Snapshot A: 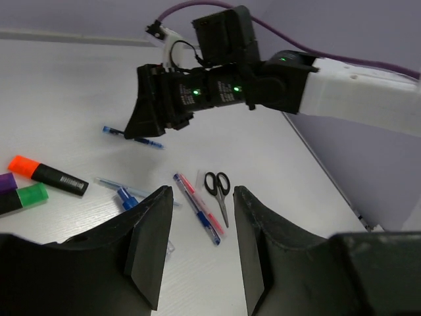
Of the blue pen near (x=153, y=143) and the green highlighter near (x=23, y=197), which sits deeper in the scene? The more distant is the blue pen.
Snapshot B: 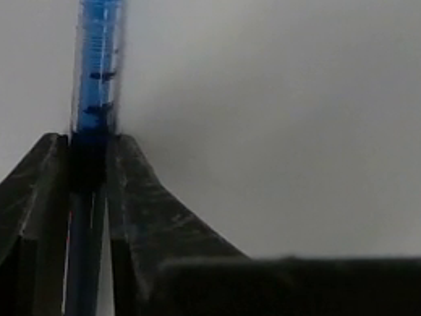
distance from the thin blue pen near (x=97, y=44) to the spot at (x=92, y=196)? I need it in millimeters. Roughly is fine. My estimate is 38 mm.
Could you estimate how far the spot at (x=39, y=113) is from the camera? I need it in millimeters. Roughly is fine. It's roughly 149 mm from the lens.
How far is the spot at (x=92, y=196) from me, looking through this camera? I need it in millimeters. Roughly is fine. It's about 151 mm away.
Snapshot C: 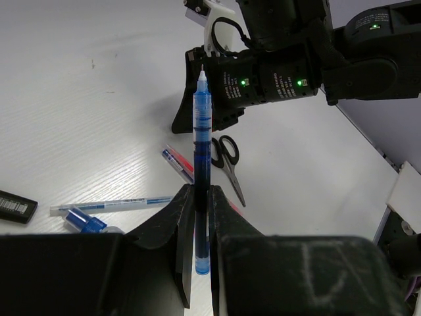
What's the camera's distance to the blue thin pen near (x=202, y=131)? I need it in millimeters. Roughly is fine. I'd estimate 132 mm.
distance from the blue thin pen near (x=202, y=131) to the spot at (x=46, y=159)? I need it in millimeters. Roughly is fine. 241 mm or so.
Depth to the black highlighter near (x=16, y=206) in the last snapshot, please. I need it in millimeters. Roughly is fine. About 247 mm.
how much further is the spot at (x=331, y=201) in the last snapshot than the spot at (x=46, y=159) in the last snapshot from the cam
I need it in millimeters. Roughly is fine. 167 mm, approximately.
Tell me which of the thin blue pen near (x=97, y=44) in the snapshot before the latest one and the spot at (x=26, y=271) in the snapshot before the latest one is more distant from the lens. The thin blue pen near (x=97, y=44) in the snapshot before the latest one is deeper.
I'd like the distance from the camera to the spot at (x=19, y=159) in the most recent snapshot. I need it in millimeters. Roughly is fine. I'd say 277 mm.
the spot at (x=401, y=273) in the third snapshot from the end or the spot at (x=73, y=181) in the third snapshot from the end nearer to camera The spot at (x=401, y=273) in the third snapshot from the end.
